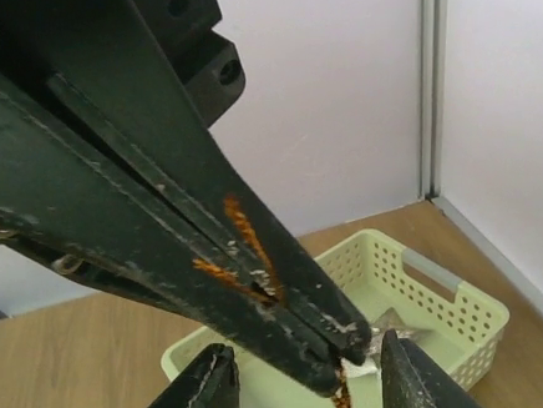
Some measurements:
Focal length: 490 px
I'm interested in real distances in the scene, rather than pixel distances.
A straight line from the spot at (160, 23) to the spot at (283, 354) would be 8.6 cm long.
Of the two, the spot at (537, 196) and the spot at (471, 107), the farther is the spot at (471, 107).
The spot at (283, 354) and the spot at (519, 69) differ in depth, and the closer of them is the spot at (283, 354).
Measured from the camera, the spot at (416, 290) is 56.8 cm away.
The range from the camera to the spot at (108, 139) is 7.4 cm.
The camera is separated from the spot at (160, 23) by 11.9 cm.
The spot at (471, 107) and the spot at (519, 69) are 12.4 cm apart.
